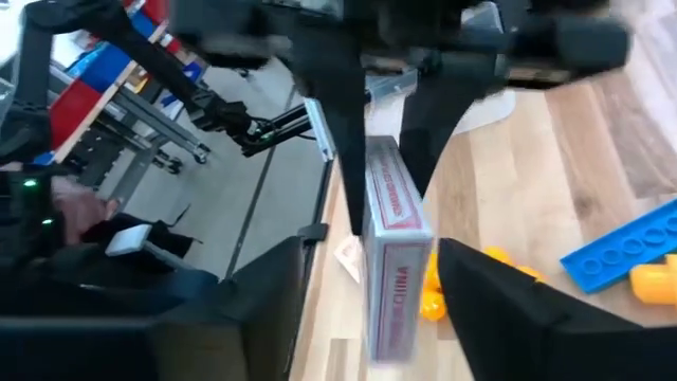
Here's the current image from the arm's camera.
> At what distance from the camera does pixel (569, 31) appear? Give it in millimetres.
about 130 mm
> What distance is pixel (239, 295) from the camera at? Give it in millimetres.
about 67 mm
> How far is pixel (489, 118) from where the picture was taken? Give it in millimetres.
about 433 mm
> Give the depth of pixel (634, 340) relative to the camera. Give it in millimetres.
about 43 mm
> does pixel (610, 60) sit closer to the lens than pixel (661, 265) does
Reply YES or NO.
YES
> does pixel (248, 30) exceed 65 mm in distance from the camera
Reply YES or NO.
YES
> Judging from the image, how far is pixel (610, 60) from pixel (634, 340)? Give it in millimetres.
about 131 mm
